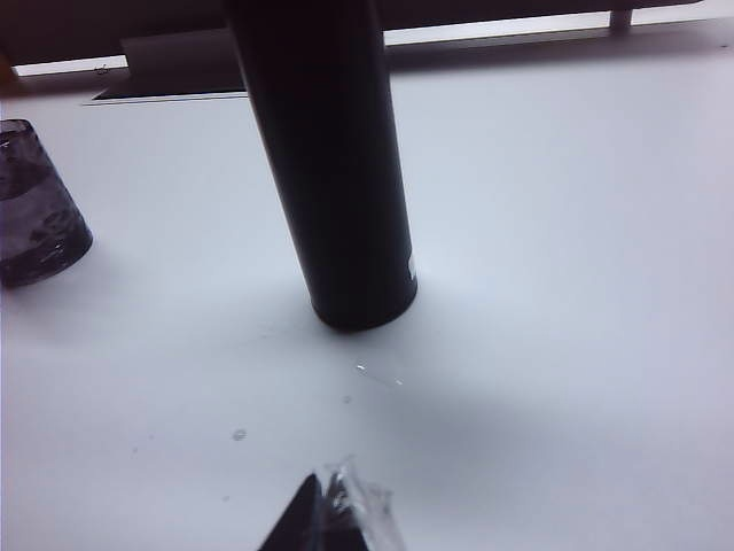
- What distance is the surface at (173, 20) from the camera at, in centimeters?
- 75.9 centimeters.
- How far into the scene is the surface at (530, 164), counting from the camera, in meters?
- Roughly 0.405 meters from the viewpoint.
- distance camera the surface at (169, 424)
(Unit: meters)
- 0.264 meters from the camera.
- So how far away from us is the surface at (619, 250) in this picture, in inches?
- Around 12.3 inches.
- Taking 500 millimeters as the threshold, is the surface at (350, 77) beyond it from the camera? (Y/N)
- N
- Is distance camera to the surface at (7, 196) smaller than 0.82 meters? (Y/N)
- Y
